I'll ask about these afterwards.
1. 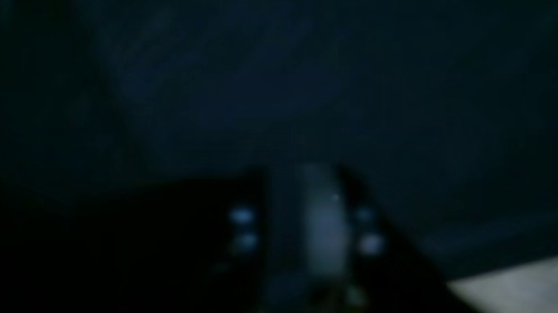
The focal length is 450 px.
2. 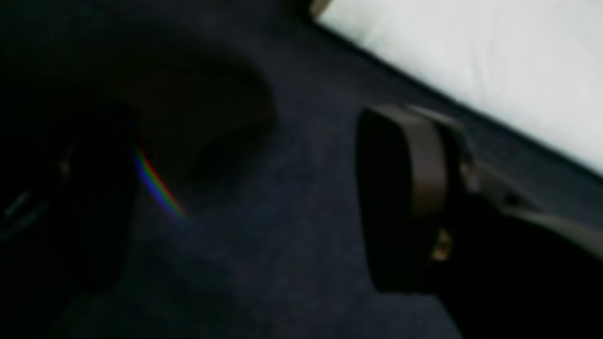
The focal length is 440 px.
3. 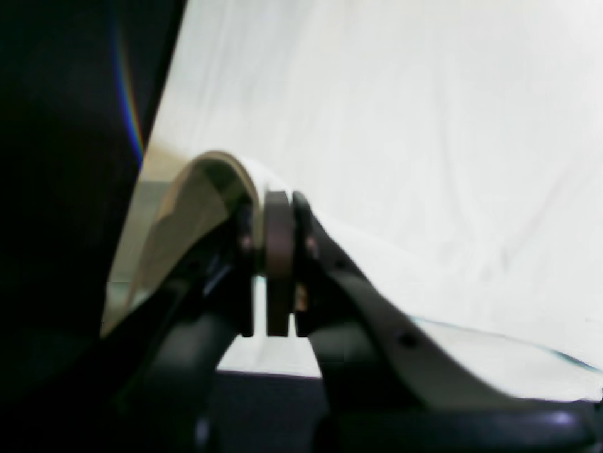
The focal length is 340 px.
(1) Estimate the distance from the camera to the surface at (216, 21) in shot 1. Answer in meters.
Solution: About 0.126m.
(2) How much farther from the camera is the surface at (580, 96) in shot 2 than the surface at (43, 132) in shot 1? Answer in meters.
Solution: 0.035m.
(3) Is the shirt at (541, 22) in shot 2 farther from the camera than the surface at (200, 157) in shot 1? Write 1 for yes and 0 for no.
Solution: 1
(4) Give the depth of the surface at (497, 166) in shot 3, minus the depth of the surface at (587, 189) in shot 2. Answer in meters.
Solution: 0.068m.
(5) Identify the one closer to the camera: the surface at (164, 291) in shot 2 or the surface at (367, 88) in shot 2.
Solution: The surface at (164, 291) in shot 2.
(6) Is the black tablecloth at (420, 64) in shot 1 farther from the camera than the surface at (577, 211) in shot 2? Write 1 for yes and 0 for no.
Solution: 0
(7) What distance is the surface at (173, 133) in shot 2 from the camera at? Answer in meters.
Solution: About 0.124m.
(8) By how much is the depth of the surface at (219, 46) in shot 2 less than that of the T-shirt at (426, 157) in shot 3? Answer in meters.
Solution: 0.092m.
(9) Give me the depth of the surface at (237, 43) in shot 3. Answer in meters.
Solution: About 0.160m.
